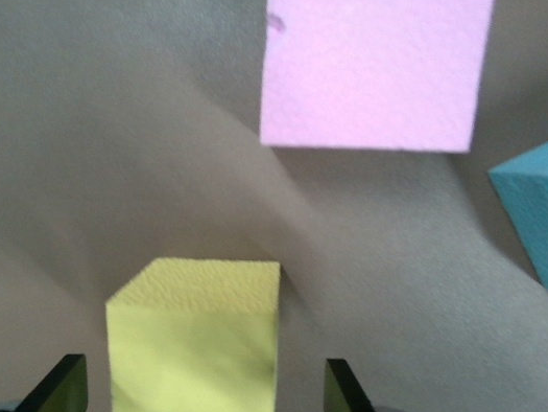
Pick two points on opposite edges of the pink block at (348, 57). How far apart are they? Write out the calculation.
True size ≈ 5.9 cm
Edges: (265, 55), (482, 61)
Size in pixels = √((482 - 265)² + (61 - 55)²) = 217 px
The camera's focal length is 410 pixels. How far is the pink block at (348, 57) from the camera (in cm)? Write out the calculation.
Distance from the camera = focal length × true size / size in pixels = 410 × 5.9 / 217 = 11.1 cm
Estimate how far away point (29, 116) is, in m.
0.192
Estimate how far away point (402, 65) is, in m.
0.111
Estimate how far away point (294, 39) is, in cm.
11.4
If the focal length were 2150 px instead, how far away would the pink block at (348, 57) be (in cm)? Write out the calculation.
Distance from the camera = focal length × true size / size in pixels = 2150 × 5.9 / 217 = 58.5 cm
